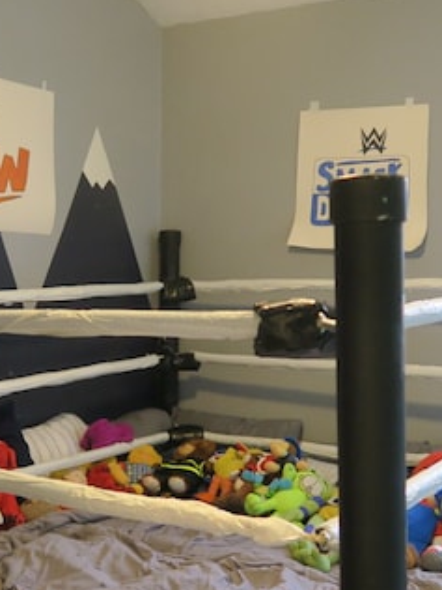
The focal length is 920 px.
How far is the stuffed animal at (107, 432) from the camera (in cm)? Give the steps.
Edge pixels: (80, 441), (133, 430)
Actual size ~ 15.3 cm
Apparent size = sqrt((133 - 80)**2 + (441 - 430)**2) = 54 px
Depth = focal length * actual size / apparent size = 920 * 15.3 / 54 = 260.7 cm
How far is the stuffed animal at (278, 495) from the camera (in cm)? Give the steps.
Edge pixels: (244, 499), (323, 499)
Actual size ~ 19.0 cm
Apparent size = 323 - 244 = 79 px
Depth = focal length * actual size / apparent size = 920 * 19.0 / 79 = 221.3 cm
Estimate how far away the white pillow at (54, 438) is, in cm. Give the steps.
Edge pixels: (27, 449), (87, 427)
Actual size ~ 17.5 cm
Apparent size = sqrt((87 - 27)**2 + (449 - 427)**2) = 64 px
Depth = focal length * actual size / apparent size = 920 * 17.5 / 64 = 251.6 cm
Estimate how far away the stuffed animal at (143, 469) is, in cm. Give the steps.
Edge pixels: (148, 444), (148, 494)
Actual size ~ 13.9 cm
Apparent size = 494 - 444 = 50 px
Depth = focal length * actual size / apparent size = 920 * 13.9 / 50 = 255.8 cm
